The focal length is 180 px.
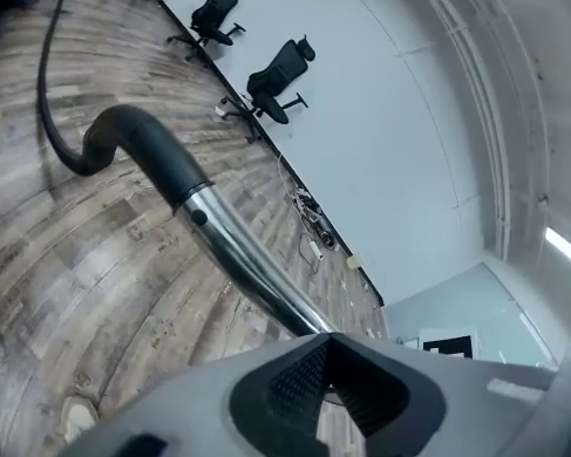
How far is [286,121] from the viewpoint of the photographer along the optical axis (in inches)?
75.68

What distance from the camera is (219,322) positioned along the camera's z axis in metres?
0.700

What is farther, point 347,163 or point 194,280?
point 347,163

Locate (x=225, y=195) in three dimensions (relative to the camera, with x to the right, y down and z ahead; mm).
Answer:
(-402, -224, 1194)

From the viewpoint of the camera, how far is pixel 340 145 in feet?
7.139

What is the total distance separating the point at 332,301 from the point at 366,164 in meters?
1.839

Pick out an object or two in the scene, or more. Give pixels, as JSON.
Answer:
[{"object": "tube", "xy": [249, 261]}]

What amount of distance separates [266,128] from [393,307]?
3953 mm

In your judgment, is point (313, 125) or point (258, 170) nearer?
point (258, 170)

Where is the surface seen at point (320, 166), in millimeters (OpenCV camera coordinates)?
(464, -864, 2375)

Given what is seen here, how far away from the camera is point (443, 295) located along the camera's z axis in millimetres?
2287

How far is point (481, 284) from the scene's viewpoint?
1810mm

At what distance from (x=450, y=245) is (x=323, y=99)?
3.223m

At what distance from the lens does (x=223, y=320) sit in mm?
719

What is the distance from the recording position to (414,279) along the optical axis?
2854 millimetres

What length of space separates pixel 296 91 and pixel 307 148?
0.751 metres

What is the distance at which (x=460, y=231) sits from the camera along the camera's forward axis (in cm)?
217.0

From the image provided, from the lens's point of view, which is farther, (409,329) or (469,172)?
(409,329)
